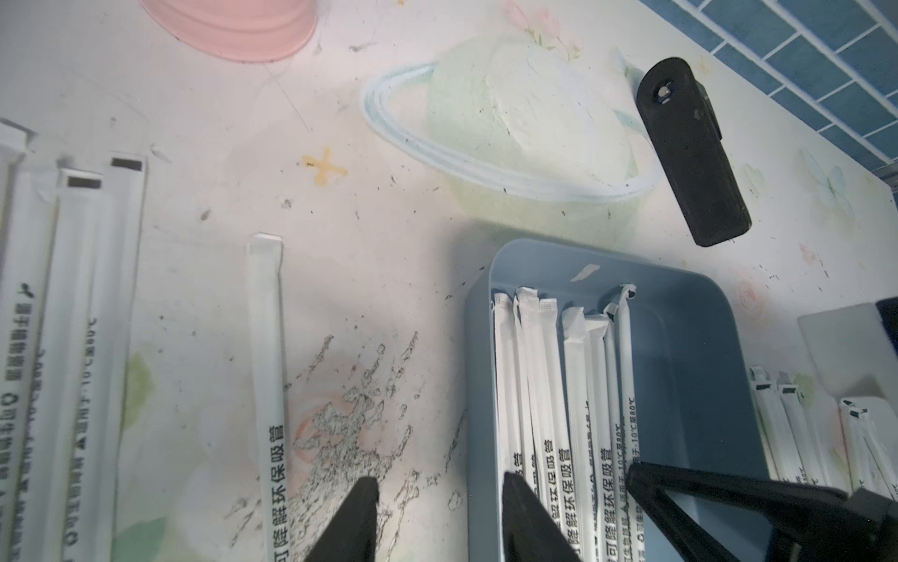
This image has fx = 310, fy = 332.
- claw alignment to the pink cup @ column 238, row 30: Left 10.1 cm, then up 13.0 cm
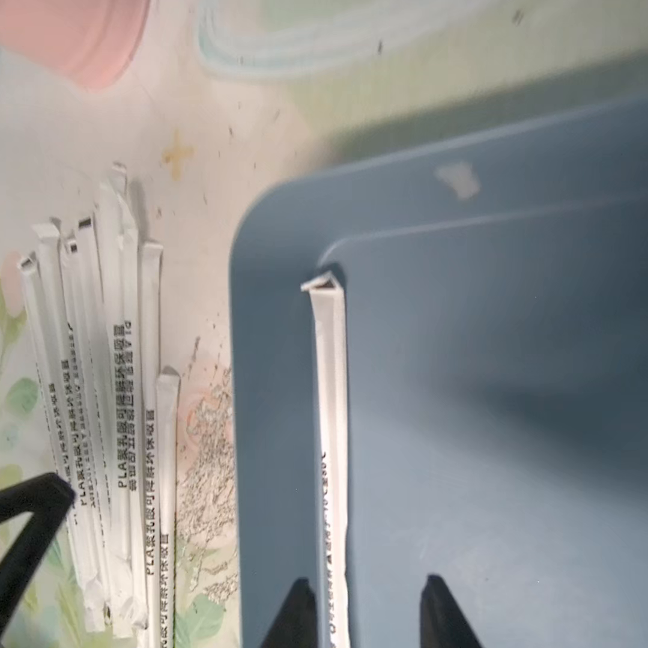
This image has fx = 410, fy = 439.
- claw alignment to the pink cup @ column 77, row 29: Left 14.2 cm, then up 13.6 cm
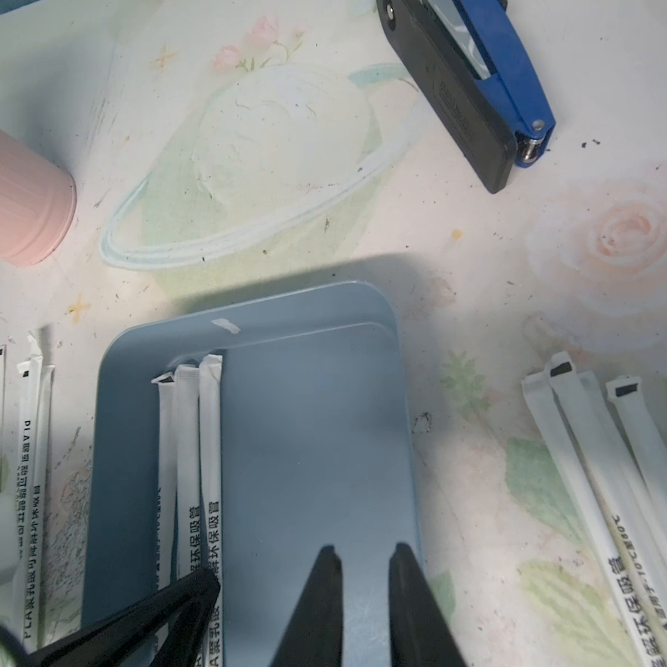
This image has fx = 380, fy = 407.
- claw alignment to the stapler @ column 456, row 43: Right 5.9 cm, then up 13.8 cm
